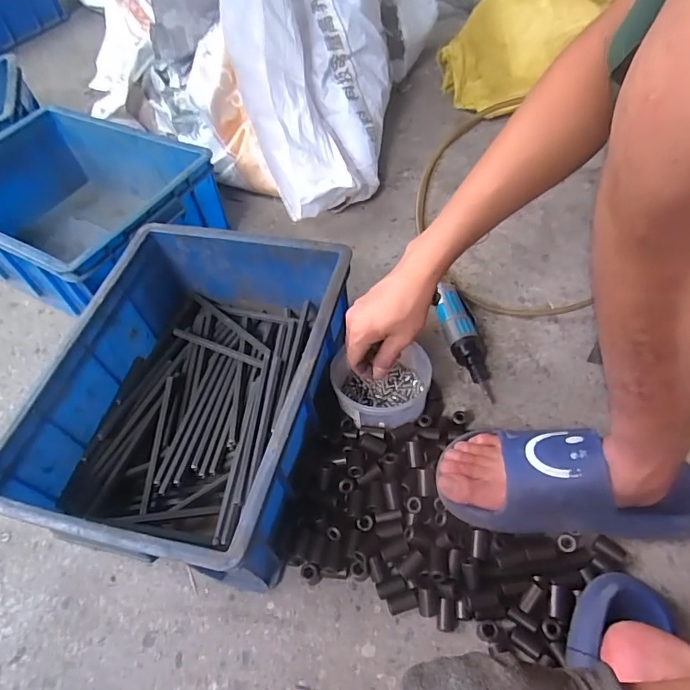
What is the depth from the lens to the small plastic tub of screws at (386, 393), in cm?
58.9
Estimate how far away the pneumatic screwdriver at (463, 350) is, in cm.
65.2
